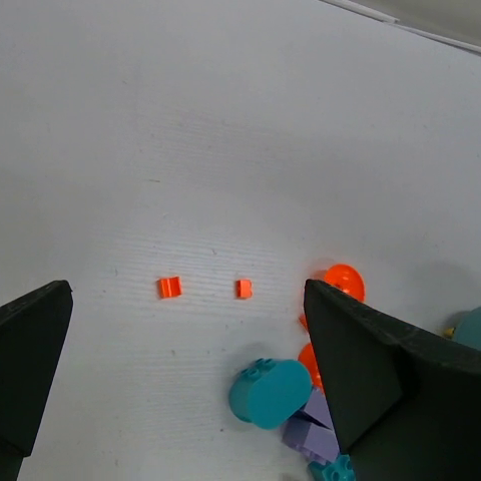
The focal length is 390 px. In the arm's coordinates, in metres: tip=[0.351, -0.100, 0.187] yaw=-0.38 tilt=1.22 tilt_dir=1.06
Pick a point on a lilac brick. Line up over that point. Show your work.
Lilac brick: pixel (305, 436)
Spot straight below the gripper: (119, 331)
Gap right in the picture ≈ 0.144 m
Gap up in the picture ≈ -0.080 m
Picture right, in the arm's axes = (cos(yaw), sin(yaw)) = (cos(-0.38), sin(-0.38)) = (0.929, -0.371)
Picture up, in the arm's axes = (-sin(yaw), cos(yaw)) = (0.371, 0.929)
Move = gap right × picture right + gap up × picture up = 0.144 × (0.929, -0.371) + (-0.080) × (0.371, 0.929) = (0.104, -0.128) m
Target = tip + move = (0.351, -0.100) + (0.104, -0.128) = (0.455, -0.228) m
Distance to move = √(0.104² + (-0.128)²) = 0.165 m
Already lined up (within 0.02 m)? 0.165 ≥ 0.02, so no
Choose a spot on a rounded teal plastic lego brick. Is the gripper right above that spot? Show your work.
Rounded teal plastic lego brick: pixel (272, 388)
Spot straight below the gripper: (119, 331)
Gap right in the picture ≈ 0.114 m
Gap up in the picture ≈ -0.043 m
Picture right, in the arm's axes = (cos(yaw), sin(yaw)) = (cos(-0.38), sin(-0.38)) = (0.929, -0.371)
Picture up, in the arm's axes = (-sin(yaw), cos(yaw)) = (0.371, 0.929)
Move = gap right × picture right + gap up × picture up = 0.114 × (0.929, -0.371) + (-0.043) × (0.371, 0.929) = (0.090, -0.082) m
Target = tip + move = (0.351, -0.100) + (0.090, -0.082) = (0.441, -0.182) m
Distance to move = √(0.090² + (-0.082)²) = 0.122 m
Lined up (within 0.02 m)? 0.122 ≥ 0.02, so no
